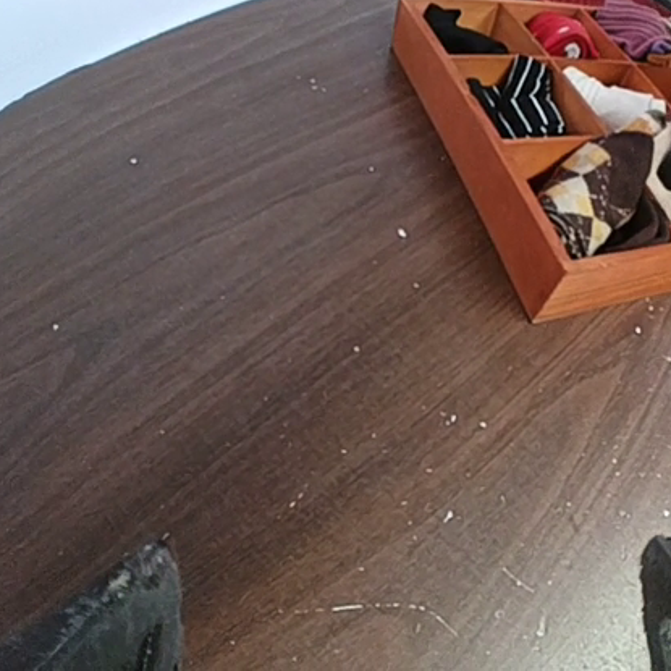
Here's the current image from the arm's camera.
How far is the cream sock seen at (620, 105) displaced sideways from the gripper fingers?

Right by 14.9 cm.

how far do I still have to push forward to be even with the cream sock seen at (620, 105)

32.3 cm.

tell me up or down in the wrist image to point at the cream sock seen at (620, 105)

Up.

